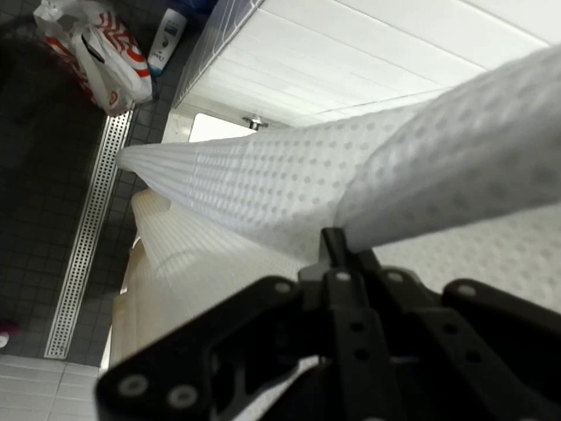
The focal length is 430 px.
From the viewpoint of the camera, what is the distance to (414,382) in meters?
0.089

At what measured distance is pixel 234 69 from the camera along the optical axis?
2.108 feet

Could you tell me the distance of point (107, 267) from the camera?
142.8 centimetres

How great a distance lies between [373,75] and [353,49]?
72 mm

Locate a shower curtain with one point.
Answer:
(267, 181)

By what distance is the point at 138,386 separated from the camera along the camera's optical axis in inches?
3.22

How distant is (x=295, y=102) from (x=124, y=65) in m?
0.608

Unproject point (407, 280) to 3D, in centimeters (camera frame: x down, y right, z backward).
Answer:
(2.1, 3.7, -12.7)

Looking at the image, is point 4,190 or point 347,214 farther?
point 4,190

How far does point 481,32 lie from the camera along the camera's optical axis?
0.337 meters

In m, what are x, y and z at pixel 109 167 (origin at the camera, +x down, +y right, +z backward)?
(-0.140, -0.556, -1.379)

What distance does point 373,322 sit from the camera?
0.321 feet

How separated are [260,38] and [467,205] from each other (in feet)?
1.337

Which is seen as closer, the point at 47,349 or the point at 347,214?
the point at 347,214

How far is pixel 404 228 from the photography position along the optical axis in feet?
0.480

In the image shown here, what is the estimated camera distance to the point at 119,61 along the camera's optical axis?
1.113m

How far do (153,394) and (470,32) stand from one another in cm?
35.8

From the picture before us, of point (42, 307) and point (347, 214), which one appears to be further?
point (42, 307)
